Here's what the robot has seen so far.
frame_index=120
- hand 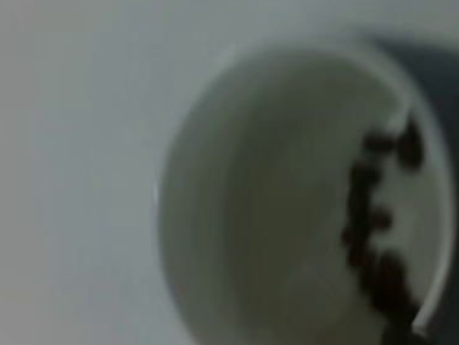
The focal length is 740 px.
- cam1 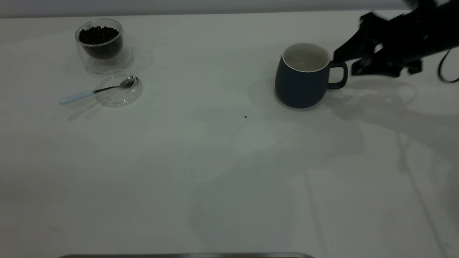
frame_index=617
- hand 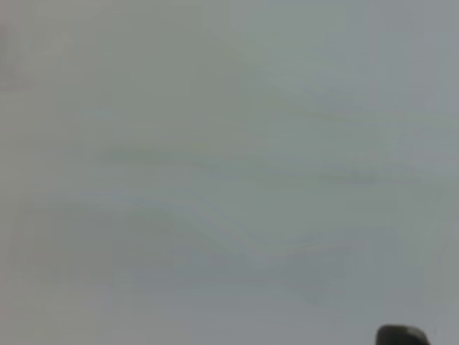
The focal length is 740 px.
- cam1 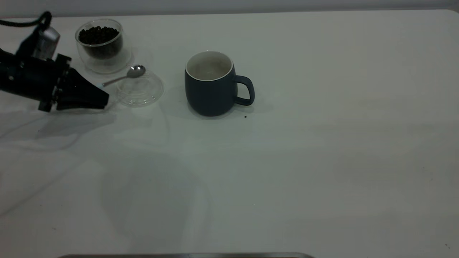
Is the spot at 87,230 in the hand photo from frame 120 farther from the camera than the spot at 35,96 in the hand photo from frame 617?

no

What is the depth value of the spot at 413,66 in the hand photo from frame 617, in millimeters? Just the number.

596

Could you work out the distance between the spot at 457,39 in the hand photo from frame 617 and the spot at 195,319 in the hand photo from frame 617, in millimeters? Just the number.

322

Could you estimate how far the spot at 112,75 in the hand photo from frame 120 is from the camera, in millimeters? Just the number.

347

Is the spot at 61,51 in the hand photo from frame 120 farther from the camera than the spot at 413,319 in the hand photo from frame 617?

no

